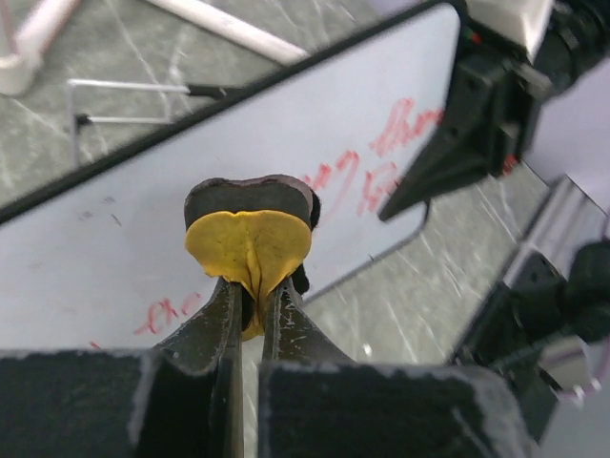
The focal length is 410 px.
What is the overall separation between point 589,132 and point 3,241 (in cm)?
72.0

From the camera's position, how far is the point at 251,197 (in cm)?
11.6

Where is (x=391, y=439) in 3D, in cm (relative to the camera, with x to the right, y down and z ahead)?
(0.6, 1.5, 3.0)

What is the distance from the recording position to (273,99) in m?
0.185

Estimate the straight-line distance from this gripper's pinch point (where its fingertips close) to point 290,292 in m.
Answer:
0.031

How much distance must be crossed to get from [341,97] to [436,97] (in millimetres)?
76

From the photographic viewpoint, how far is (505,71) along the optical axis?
227 millimetres

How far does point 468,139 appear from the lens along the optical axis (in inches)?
10.67

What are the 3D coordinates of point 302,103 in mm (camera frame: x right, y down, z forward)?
(-1, -59, 196)

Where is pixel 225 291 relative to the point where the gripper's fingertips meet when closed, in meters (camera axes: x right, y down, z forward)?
(-0.008, -0.001, -0.034)

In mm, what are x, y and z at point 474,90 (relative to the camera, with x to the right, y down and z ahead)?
(94, -78, 235)

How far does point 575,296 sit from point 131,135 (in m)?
0.465

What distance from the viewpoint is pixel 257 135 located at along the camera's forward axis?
195 mm

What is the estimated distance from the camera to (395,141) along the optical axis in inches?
10.19

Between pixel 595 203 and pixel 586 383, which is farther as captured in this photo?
pixel 595 203

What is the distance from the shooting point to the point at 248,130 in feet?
0.620

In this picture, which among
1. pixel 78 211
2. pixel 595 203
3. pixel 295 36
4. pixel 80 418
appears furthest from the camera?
pixel 595 203

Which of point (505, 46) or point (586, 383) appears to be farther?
point (586, 383)

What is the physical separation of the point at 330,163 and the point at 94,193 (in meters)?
0.126

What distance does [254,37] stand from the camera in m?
0.492

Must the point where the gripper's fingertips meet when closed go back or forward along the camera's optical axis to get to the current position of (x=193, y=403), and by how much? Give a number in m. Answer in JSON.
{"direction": "back", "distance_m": 0.104}

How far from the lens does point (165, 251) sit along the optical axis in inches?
8.41

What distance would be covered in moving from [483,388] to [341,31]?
64.7cm

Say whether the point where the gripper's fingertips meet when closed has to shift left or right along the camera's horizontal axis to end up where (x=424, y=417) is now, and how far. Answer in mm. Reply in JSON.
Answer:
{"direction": "right", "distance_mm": 24}

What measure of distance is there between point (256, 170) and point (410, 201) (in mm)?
138

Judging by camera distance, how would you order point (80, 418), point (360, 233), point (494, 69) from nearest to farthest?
point (80, 418) < point (494, 69) < point (360, 233)

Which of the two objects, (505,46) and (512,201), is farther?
(512,201)
